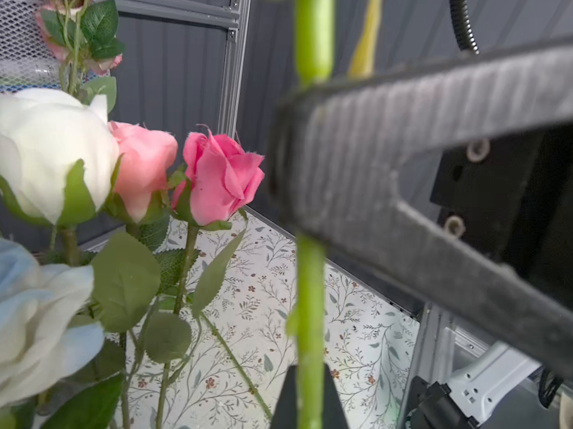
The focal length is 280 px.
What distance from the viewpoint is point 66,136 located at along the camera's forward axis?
0.133 meters

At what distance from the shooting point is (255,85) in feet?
2.586

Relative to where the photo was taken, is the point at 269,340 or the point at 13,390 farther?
the point at 269,340

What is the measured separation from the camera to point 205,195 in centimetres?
17.7

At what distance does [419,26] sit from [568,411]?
841 mm

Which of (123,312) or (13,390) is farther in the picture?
(123,312)

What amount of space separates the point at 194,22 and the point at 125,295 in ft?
2.130

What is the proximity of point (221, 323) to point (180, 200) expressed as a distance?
468 mm

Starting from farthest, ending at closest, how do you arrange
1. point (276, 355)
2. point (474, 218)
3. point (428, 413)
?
point (276, 355) → point (428, 413) → point (474, 218)

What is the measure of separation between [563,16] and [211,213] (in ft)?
2.025

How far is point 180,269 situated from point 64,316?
4.15 inches

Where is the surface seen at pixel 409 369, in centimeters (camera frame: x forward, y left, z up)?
(60.1, -27.0, -31.6)

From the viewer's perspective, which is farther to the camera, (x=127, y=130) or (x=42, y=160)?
(x=127, y=130)

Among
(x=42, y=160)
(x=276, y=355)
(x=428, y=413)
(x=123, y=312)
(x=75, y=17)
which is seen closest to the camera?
(x=42, y=160)

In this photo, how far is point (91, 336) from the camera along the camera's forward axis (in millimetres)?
110

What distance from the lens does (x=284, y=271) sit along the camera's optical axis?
0.737 m

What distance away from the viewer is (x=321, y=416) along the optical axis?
0.067 meters

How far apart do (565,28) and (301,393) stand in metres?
0.656

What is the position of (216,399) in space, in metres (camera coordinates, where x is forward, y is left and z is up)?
(0.486, 0.115, -0.291)

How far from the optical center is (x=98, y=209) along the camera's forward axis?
0.155m

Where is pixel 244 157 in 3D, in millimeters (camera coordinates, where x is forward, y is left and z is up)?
(175, 25, 32)

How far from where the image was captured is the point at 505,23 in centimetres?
46.4

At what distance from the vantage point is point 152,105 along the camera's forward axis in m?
0.668
